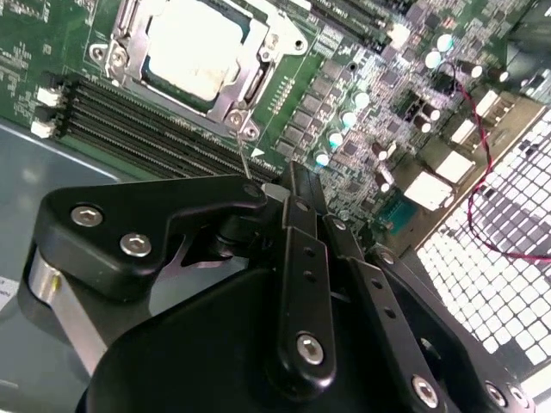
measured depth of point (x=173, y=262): 10cm
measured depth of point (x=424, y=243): 20cm
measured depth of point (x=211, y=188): 10cm
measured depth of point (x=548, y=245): 13cm
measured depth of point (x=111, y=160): 22cm
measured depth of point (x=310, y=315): 7cm
